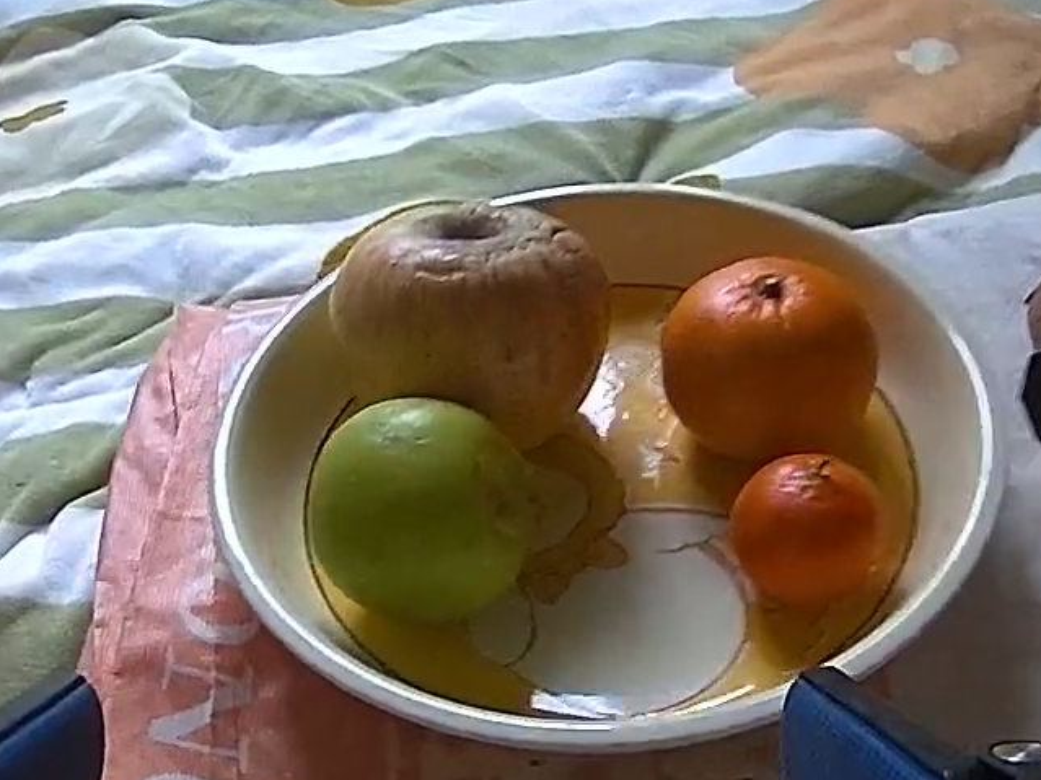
[request] Cropping away the half of the image with the small mandarin at (810, 530), which half would be kept, right or left?
[reply] left
[request] Setting something down next to the smooth green apple but not between the small mandarin at (810, 530) and the smooth green apple, which side of the smooth green apple should it go, right or left?
[reply] left
